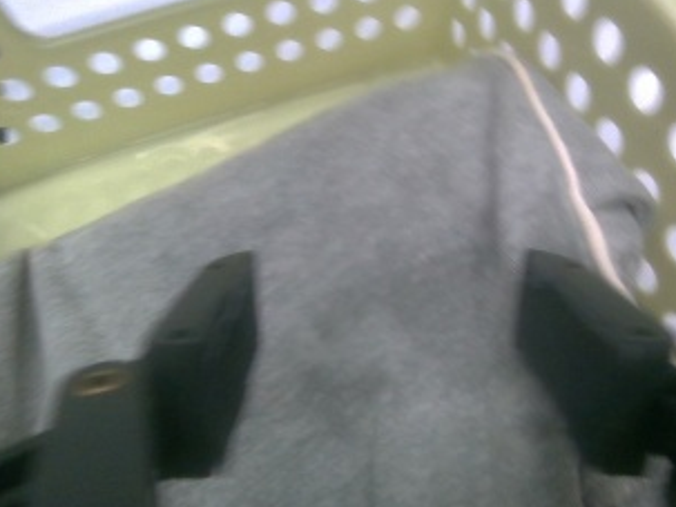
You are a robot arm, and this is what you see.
Q1. What is the depth value of the spot at pixel (433, 295) (centimetres)? Digits only.
A1. 10.3

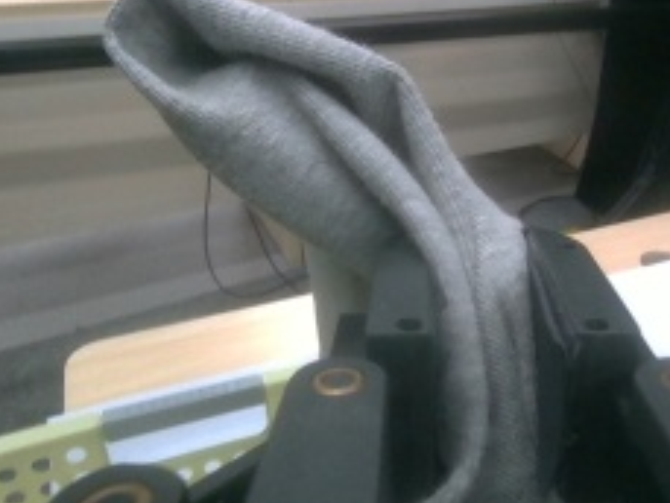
Q2. What is the depth value of the garment @ (381, 200) (centimetres)? Digits only.
A2. 9.7

